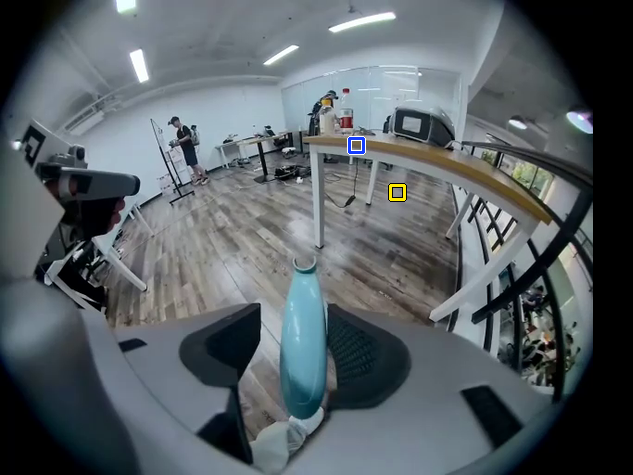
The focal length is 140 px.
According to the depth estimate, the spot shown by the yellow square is 1.75 meters from the camera.
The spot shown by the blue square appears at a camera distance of 0.46 meters.
